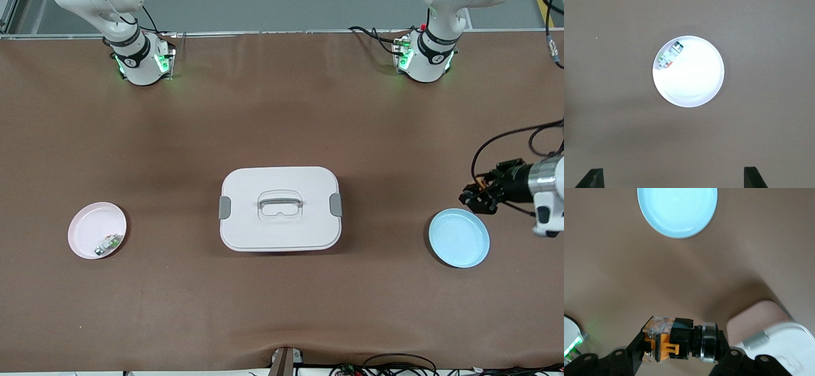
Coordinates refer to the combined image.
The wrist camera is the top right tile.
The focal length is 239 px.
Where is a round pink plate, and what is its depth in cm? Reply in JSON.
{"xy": [694, 82], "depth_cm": 62.9}
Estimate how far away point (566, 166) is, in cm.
65.9
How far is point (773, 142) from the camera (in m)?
0.646
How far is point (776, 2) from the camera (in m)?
0.612
